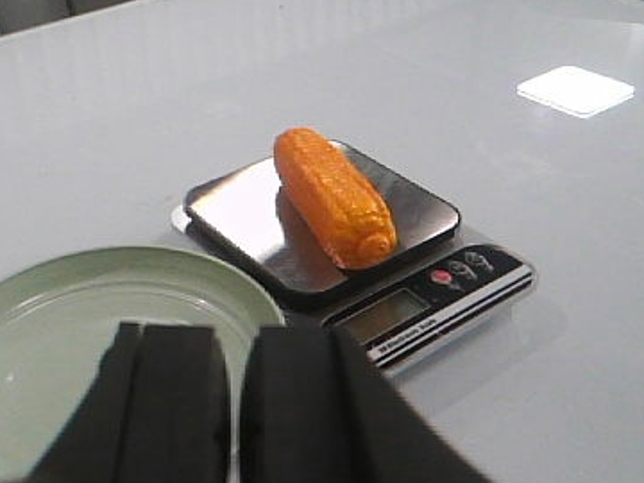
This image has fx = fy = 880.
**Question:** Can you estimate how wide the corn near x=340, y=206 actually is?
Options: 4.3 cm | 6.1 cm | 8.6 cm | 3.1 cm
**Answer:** 4.3 cm

